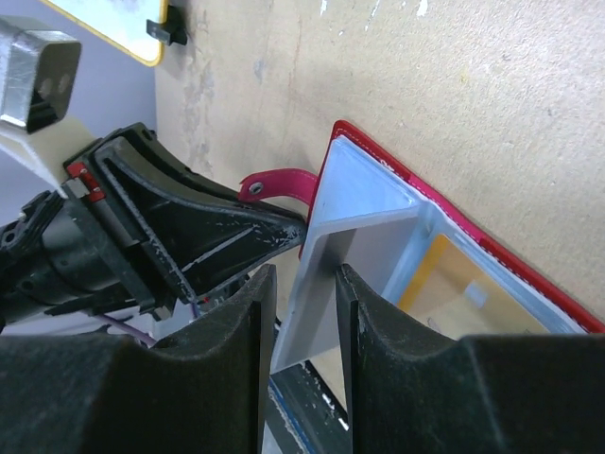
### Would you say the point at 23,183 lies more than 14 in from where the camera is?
yes

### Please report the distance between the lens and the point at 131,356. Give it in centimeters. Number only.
3.6

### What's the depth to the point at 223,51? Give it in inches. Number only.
12.6

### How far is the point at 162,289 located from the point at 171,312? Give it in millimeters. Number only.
14

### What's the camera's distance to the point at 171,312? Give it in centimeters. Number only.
20.9

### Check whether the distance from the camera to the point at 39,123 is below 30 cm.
yes

